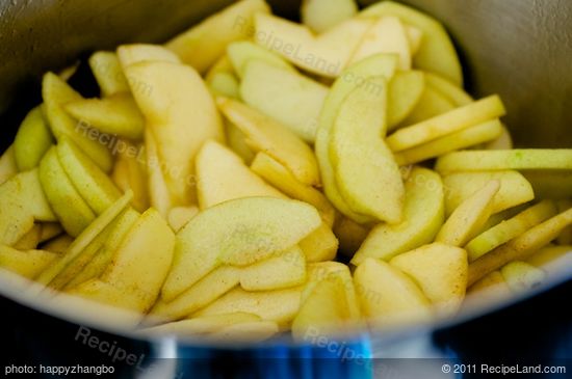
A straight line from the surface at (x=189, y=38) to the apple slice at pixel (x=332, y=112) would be 8 centimetres long.
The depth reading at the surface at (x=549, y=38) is 45 centimetres.
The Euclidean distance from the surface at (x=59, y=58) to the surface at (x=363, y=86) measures 13 centimetres.
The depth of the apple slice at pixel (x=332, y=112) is 44 centimetres.
